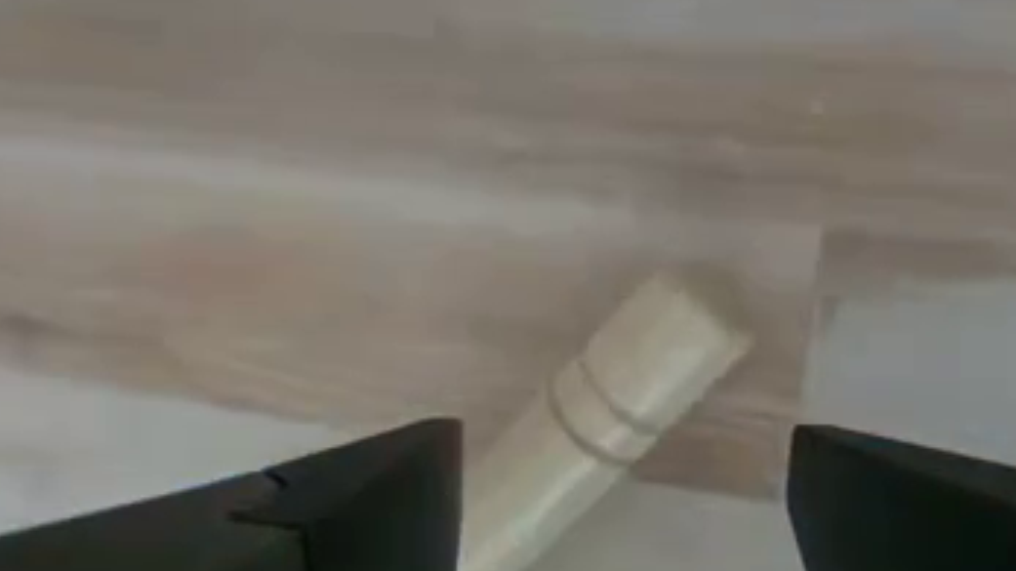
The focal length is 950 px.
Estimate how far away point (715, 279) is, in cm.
14.3
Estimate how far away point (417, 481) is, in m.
0.085
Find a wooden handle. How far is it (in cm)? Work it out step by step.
Pixel: (666, 344)
Edges: (527, 408), (606, 487)
Size in pixels = √((606 - 527)² + (487 - 408)²) = 112 px
Actual size ≈ 1.7 cm
Distance = focal length · actual size / size in pixels = 950 · 1.7 / 112 = 14.4 cm
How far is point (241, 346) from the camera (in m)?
0.170
